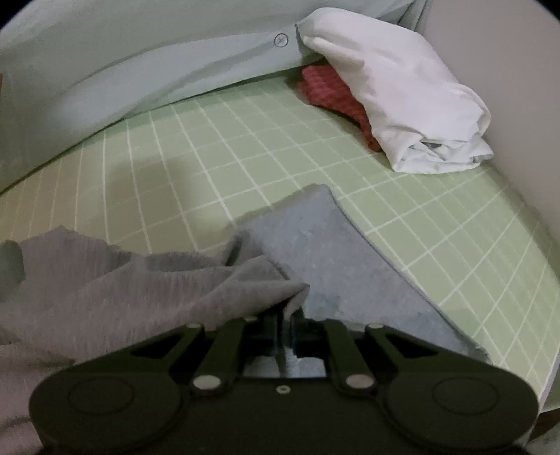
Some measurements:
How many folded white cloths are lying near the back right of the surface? There is one folded white cloth.
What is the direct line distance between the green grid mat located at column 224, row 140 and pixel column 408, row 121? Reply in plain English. The distance of the green grid mat located at column 224, row 140 from pixel column 408, row 121 is about 8.9 in.
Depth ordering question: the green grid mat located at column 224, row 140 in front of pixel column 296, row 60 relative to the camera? yes
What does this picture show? A black two-fingered gripper is at a bunched-up piece of grey fabric on a pale green surface with a white grid, with more folded cloth in the background.
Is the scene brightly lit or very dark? It is brightly lit, with soft shadows.
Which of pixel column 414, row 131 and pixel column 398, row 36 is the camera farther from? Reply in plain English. Measured from the camera, the farther of pixel column 414, row 131 and pixel column 398, row 36 is pixel column 398, row 36.
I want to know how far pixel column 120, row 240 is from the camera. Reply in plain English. The photo places pixel column 120, row 240 at a depth of 8.0 in.
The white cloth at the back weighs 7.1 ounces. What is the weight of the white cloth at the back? It weighs 7.1 ounces.
